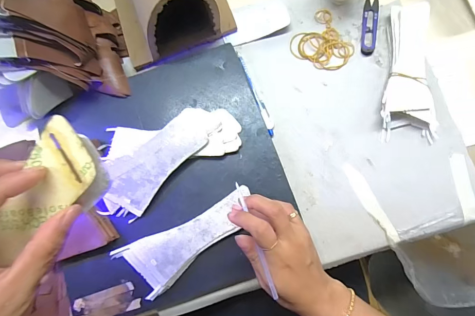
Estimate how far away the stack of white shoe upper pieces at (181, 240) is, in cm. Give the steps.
Edge pixels: (113, 257), (247, 186)
Real size across the view ≈ 18.7 cm
Size in the image = √((247 − 113)² + (257 − 186)²) = 152 px
Focal length ≈ 300 px
Depth = focal length × real size / size in the image = 300 × 18.7 / 152 = 36.9 cm
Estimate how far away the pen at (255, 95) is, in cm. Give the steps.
Edge pixels: (238, 52), (273, 137)
Real size across the view ≈ 13.3 cm
Size in the image = √((273 − 238)² + (137 − 52)²) = 92 px
Depth = focal length × real size / size in the image = 300 × 13.3 / 92 = 43.4 cm
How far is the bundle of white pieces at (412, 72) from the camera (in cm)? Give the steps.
Edge pixels: (421, 2), (430, 142)
Real size across the view ≈ 19.5 cm
Size in the image = √((430 − 421)² + (142 − 2)²) = 140 px
Depth = focal length × real size / size in the image = 300 × 19.5 / 140 = 41.8 cm
